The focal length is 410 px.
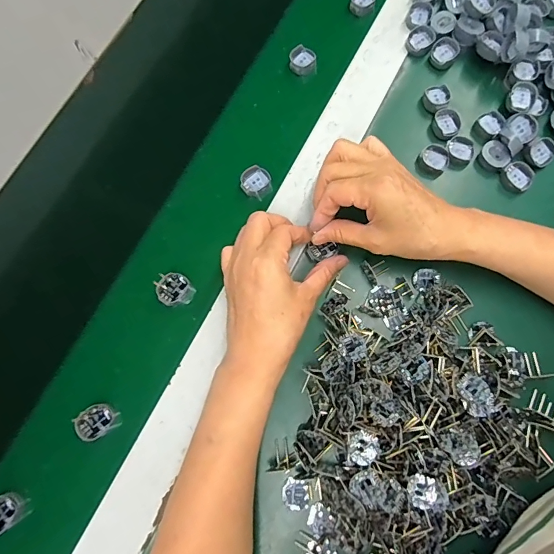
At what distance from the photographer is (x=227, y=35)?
931mm

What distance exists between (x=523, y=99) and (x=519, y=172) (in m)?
0.072

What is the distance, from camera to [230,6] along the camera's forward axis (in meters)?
0.921

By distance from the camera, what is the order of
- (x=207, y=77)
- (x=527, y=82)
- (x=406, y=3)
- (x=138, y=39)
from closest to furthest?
1. (x=527, y=82)
2. (x=406, y=3)
3. (x=138, y=39)
4. (x=207, y=77)

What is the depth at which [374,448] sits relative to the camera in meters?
0.325

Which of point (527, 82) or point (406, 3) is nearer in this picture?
point (527, 82)

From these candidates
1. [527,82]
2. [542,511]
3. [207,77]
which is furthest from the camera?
[207,77]

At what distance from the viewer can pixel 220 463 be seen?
298 mm

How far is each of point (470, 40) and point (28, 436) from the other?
55.3cm

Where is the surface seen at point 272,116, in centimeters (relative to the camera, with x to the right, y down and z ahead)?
(-0.2, -17.3, 43.2)

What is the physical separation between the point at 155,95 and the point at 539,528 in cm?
95.6

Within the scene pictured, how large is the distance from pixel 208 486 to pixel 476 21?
480 mm

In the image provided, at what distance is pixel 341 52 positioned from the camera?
17.37 inches

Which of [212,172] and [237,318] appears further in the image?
[212,172]

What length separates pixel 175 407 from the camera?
0.369 m

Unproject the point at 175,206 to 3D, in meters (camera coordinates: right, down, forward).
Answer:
(-0.096, -0.070, 0.411)

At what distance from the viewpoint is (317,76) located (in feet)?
1.446

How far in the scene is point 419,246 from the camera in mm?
311

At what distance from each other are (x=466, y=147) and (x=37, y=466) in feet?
1.590

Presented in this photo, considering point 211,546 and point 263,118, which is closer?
point 211,546

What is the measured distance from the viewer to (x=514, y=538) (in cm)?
27.6

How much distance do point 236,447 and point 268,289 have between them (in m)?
0.114

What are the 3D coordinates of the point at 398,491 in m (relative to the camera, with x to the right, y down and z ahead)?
(0.095, 0.164, 0.315)
